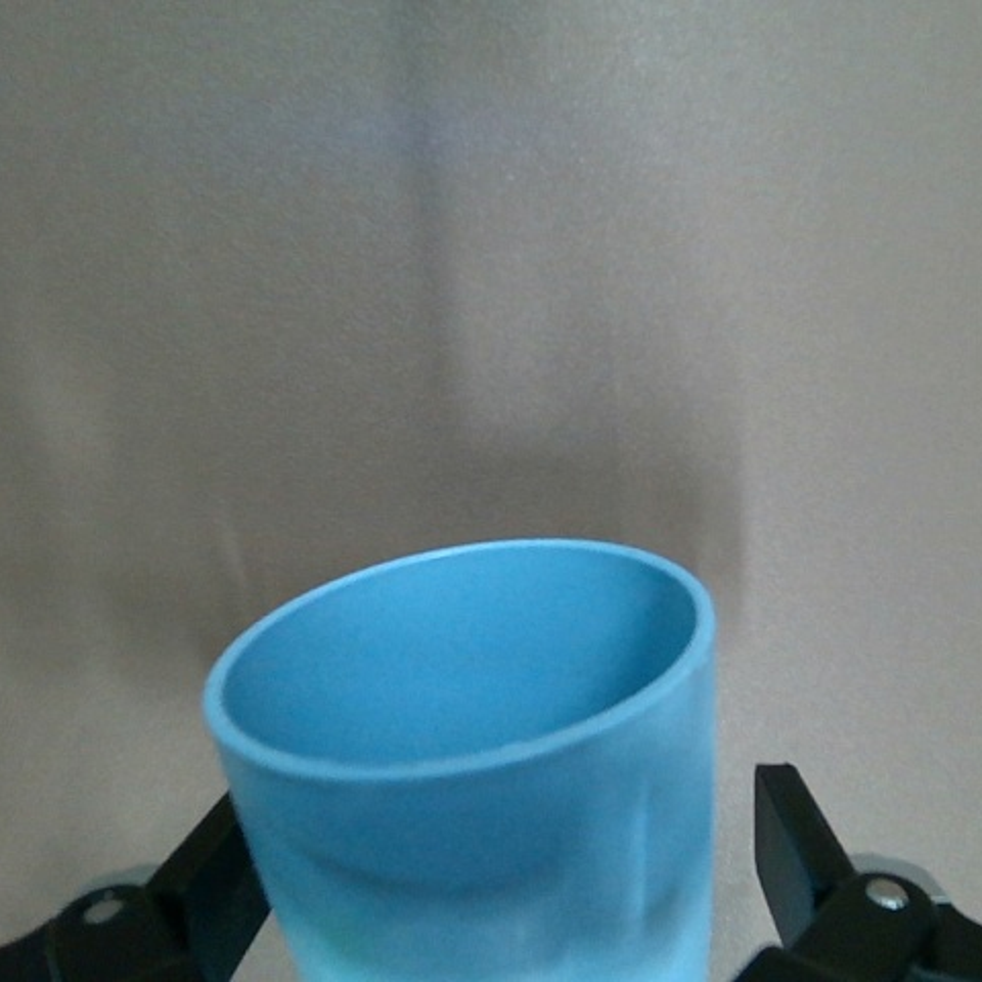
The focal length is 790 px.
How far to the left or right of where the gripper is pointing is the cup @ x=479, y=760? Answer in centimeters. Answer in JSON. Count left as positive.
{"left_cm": 0.2}
